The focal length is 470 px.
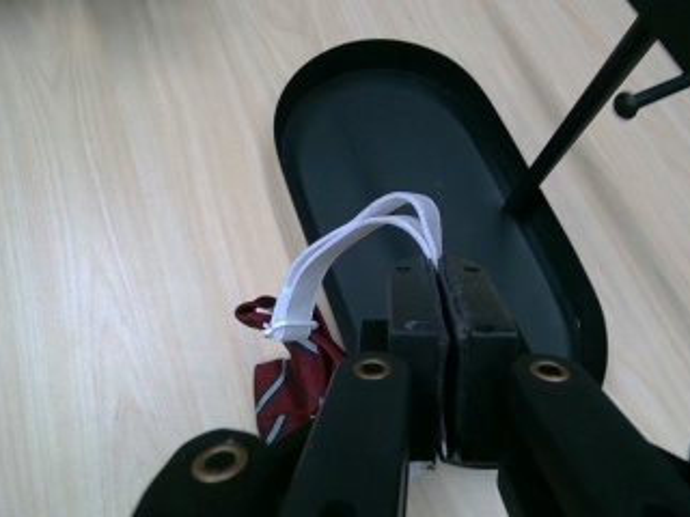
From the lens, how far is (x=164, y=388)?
0.28m

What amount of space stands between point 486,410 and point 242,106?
0.33m

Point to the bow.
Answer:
[287, 378]

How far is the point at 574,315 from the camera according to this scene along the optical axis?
29.7 centimetres

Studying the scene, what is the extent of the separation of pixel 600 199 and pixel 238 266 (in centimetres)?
26.6

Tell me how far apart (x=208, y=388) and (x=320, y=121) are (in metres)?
0.20

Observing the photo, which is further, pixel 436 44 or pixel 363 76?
pixel 436 44

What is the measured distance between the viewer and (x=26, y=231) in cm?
31.3

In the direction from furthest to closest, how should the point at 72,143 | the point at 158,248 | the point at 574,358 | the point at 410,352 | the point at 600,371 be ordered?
the point at 72,143
the point at 158,248
the point at 574,358
the point at 600,371
the point at 410,352

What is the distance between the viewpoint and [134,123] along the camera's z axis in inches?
13.58

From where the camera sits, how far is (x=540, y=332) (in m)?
0.29

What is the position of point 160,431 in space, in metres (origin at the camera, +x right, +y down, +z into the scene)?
(-0.102, 0.097, 0.271)

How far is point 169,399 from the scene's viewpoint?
0.28 meters

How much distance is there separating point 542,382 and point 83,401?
0.28 metres

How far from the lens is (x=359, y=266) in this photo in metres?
0.31

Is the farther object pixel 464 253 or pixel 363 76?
pixel 363 76

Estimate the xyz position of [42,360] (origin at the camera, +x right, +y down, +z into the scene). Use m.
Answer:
(-0.173, 0.059, 0.284)

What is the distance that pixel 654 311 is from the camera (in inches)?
12.06
